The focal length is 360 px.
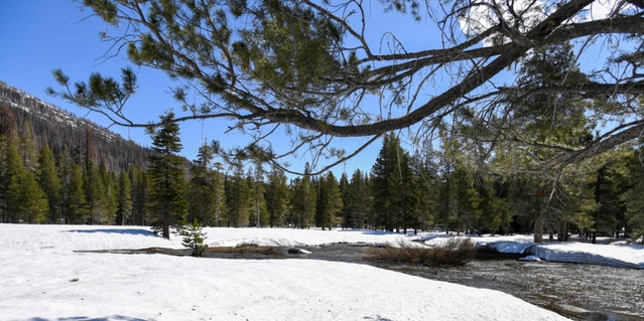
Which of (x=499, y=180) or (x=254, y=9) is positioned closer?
(x=254, y=9)

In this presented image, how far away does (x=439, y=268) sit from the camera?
1592 centimetres

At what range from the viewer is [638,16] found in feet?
8.38

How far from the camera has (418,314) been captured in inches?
257

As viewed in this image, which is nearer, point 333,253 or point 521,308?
point 521,308

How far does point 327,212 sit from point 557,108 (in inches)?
1899

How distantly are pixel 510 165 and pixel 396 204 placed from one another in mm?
35789

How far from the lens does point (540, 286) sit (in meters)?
11.3

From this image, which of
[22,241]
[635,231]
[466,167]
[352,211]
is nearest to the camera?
[466,167]

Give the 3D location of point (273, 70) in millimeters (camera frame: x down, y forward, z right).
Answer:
(-787, 3162, -424)

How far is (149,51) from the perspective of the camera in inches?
126

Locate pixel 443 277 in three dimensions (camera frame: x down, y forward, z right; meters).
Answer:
(4.27, 13.16, 4.46)

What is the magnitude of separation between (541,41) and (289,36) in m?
2.04

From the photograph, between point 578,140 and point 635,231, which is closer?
point 578,140

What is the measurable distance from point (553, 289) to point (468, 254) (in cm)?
707

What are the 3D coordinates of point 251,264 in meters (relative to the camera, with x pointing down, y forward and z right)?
(3.09, 10.73, -2.10)

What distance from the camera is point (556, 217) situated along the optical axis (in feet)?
81.4

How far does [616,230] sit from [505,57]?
147 feet

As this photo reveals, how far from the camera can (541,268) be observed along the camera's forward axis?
15.3 metres

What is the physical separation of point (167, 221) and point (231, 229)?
762 cm

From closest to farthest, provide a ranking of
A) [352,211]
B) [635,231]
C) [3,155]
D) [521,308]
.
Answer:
[521,308]
[635,231]
[3,155]
[352,211]

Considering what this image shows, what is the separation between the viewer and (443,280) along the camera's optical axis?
12.4 m

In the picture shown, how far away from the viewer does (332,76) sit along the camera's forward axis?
3.44 meters
